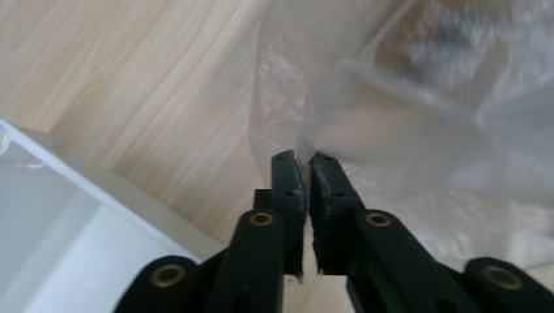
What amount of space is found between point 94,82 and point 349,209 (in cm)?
22.8

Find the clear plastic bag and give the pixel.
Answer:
(418, 118)

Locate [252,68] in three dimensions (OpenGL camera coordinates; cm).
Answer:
(-1.9, 6.8, -21.6)

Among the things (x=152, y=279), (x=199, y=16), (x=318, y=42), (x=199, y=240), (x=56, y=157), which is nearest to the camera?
(x=152, y=279)

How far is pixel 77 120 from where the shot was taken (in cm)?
21.7

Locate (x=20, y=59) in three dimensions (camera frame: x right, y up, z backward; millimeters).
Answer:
(-205, 78, -226)

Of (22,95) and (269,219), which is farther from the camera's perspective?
(22,95)

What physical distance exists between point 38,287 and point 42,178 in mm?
89

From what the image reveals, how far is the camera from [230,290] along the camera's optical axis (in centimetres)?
5.1

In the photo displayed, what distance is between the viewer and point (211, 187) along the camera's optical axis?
206mm

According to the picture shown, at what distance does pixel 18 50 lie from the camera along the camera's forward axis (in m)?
0.227

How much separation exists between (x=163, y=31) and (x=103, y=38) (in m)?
0.049

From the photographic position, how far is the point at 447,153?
198mm

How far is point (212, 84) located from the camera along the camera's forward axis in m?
0.216

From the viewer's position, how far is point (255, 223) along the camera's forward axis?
0.072 metres

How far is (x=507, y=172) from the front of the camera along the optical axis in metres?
0.193

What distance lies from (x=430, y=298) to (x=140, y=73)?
234 millimetres

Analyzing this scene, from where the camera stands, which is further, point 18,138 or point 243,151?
point 243,151
